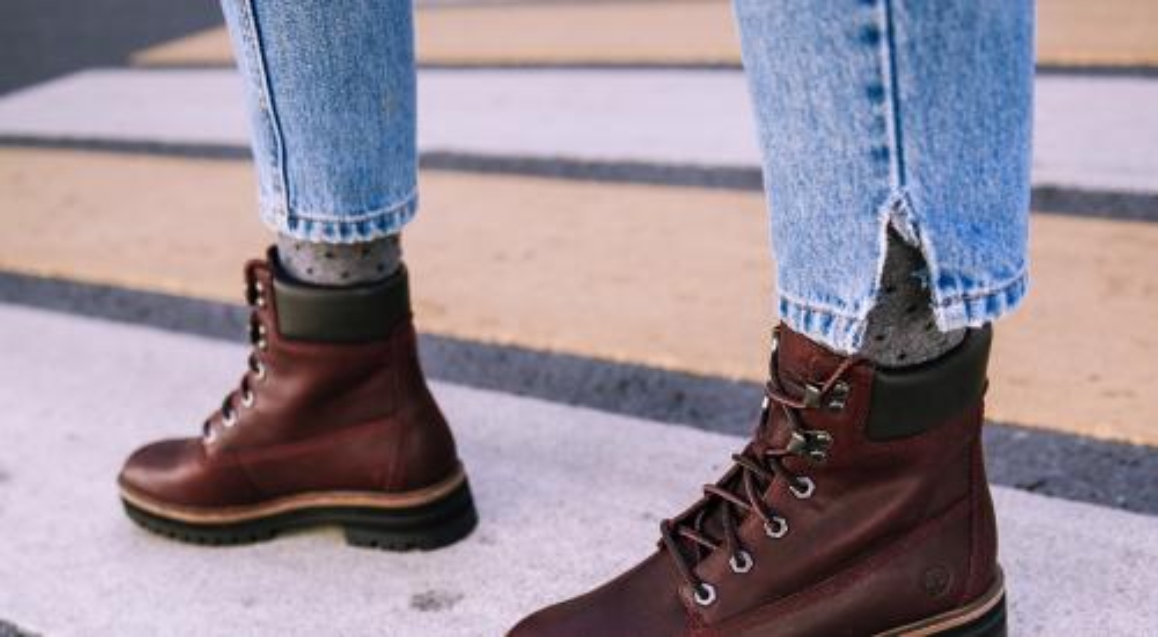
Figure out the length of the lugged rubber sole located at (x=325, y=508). 26 centimetres.
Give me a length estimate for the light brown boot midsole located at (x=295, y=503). 26 centimetres.
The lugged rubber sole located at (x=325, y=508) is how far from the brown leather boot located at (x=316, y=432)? 7 centimetres.
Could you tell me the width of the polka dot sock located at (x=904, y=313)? 8 centimetres.
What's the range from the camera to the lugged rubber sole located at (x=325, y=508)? 151 centimetres.
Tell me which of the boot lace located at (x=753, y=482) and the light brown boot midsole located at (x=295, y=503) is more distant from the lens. The light brown boot midsole.
